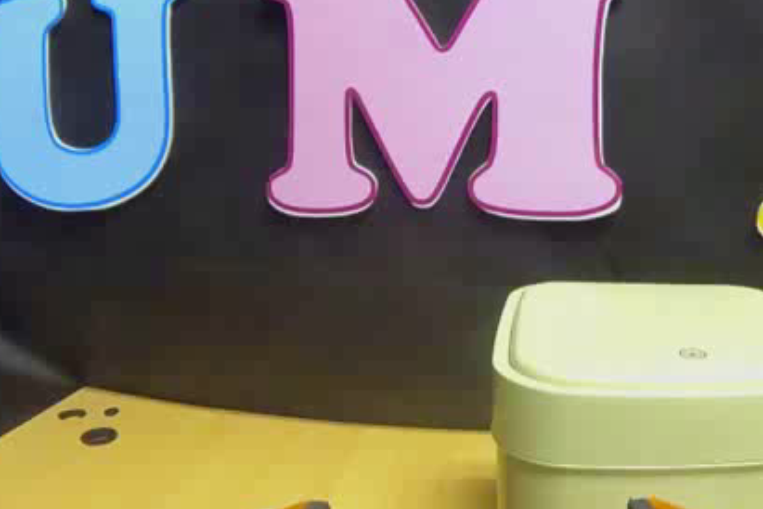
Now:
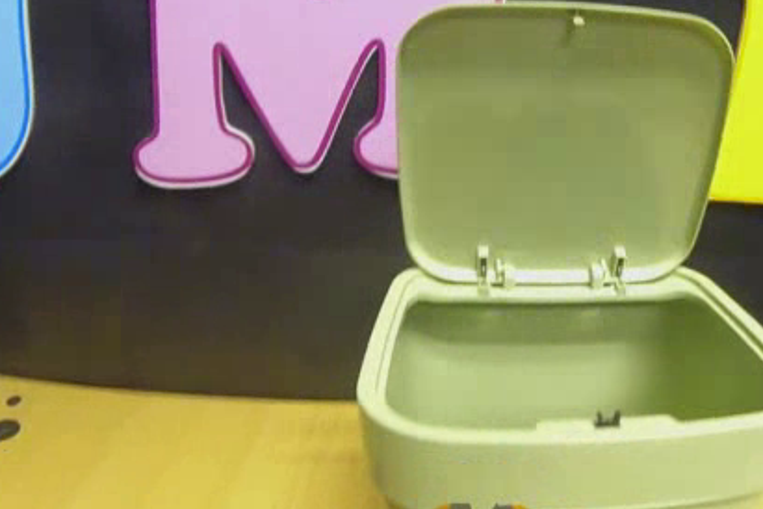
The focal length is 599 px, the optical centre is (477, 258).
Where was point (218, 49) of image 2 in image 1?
[349, 93]
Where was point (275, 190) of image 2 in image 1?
[394, 223]
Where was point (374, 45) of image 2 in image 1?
[488, 96]
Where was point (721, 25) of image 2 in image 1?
out of view
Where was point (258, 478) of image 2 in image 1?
[351, 489]
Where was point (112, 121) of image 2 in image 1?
[243, 151]
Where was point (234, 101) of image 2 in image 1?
[362, 140]
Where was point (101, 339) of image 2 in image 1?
[209, 356]
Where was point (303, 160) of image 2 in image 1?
[422, 197]
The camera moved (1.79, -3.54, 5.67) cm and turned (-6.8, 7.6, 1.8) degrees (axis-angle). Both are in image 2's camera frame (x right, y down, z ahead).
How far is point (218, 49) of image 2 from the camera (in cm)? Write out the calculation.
In image 1: (349, 93)
Lens distortion: too large to triangulate
Depth by eye: about 43.1 cm
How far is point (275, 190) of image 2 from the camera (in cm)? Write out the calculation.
In image 1: (394, 223)
Lens distortion: too large to triangulate
Depth by eye: about 50.3 cm
